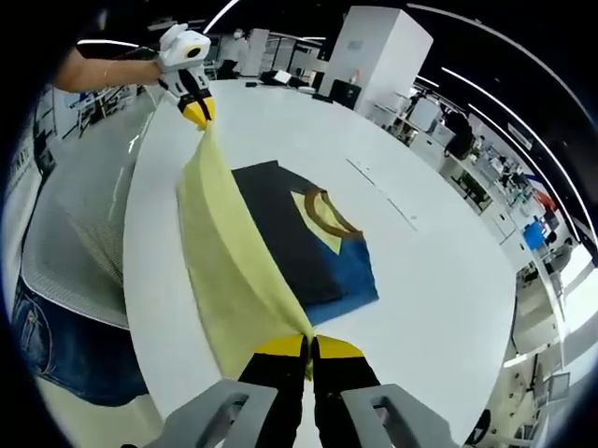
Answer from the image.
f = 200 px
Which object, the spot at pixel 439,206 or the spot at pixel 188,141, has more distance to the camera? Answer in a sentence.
The spot at pixel 439,206 lies farther out.
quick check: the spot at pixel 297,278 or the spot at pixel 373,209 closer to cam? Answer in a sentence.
The closer one is the spot at pixel 297,278.
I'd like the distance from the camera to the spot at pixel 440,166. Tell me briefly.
Looks like 180.7 centimeters.
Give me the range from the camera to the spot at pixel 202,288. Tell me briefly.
Roughly 21.2 centimeters from the viewpoint.
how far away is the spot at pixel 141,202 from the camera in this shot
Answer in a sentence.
The spot at pixel 141,202 sits about 27.3 centimeters away.
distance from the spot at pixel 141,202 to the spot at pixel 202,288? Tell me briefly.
23.7 centimeters
